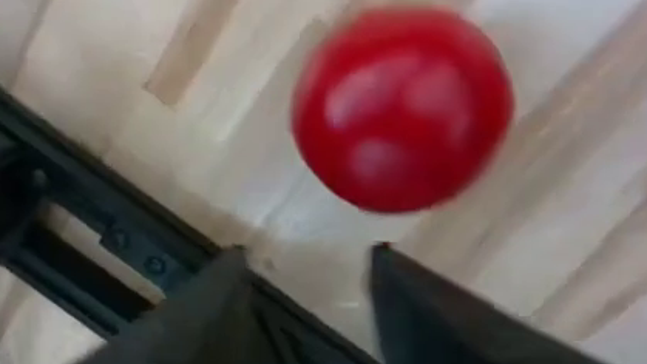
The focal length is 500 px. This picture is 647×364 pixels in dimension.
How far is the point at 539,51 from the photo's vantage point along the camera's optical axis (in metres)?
0.190

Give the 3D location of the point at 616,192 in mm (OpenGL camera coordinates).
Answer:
(112, -4, -207)

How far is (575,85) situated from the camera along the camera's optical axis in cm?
19.4

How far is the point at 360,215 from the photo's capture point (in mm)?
224

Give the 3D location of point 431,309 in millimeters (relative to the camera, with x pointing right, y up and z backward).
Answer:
(16, -19, -77)

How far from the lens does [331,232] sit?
0.229 meters

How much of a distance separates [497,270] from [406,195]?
9.0 centimetres

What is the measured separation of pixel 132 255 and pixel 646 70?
0.708ft

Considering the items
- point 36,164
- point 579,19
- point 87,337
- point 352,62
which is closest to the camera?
point 352,62

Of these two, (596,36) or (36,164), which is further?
(36,164)

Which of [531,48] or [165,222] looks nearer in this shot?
[531,48]

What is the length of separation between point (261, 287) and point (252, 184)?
0.168 ft

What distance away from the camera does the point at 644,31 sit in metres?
0.184

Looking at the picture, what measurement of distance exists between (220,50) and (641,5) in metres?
0.151

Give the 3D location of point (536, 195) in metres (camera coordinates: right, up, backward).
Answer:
(0.084, -0.005, -0.211)

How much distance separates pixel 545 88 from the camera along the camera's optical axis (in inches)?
7.68

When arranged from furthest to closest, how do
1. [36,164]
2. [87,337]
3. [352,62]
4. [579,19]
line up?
[87,337] > [36,164] > [579,19] > [352,62]

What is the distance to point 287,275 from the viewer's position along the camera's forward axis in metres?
0.241

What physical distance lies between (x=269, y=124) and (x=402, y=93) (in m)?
0.078

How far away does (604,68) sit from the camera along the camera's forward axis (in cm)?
19.0

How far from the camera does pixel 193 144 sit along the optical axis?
0.723 ft

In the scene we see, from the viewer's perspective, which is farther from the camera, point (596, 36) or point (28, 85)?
point (28, 85)

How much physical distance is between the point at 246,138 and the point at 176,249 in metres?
0.060
